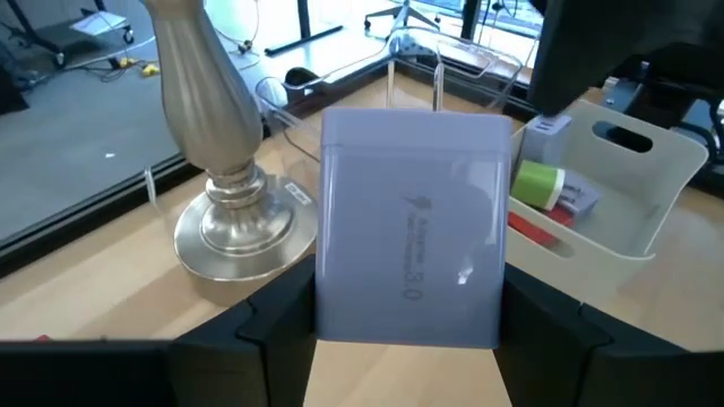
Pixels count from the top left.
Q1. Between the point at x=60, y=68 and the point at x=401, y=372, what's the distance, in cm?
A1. The distance is about 328.5 cm.

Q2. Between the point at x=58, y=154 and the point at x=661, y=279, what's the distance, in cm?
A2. The distance is about 239.1 cm.

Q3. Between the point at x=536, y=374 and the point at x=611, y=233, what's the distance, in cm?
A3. The distance is about 35.5 cm.

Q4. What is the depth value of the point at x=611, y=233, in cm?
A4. 35.9 cm, roughly.

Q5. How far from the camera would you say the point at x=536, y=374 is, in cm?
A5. Maybe 7.3 cm.

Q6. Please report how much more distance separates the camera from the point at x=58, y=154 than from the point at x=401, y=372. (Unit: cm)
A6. The point at x=58, y=154 is 157.3 cm farther back.

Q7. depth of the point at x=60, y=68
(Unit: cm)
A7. 251.1 cm, roughly.

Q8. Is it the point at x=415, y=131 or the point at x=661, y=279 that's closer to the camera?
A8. The point at x=415, y=131 is closer to the camera.

